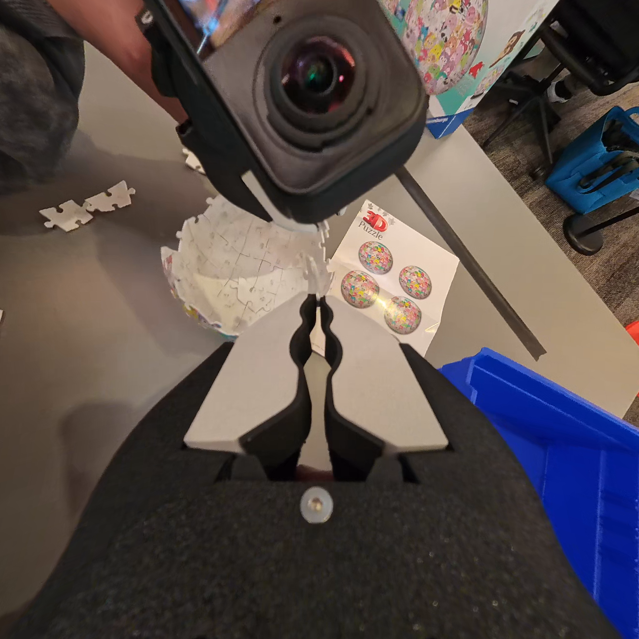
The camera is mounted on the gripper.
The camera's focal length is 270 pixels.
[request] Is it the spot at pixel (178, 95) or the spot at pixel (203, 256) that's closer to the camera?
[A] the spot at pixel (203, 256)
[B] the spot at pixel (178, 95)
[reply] B
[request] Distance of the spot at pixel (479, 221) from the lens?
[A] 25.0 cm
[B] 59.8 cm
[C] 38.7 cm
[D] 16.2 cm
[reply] C
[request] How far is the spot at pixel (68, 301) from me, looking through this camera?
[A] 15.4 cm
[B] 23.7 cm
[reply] B
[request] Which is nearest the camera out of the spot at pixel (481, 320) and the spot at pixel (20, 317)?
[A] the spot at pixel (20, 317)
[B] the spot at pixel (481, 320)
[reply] A
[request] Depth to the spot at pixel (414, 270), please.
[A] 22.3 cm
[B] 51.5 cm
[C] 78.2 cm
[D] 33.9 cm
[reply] D
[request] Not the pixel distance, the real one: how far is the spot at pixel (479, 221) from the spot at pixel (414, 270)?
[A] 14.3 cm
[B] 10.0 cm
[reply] A
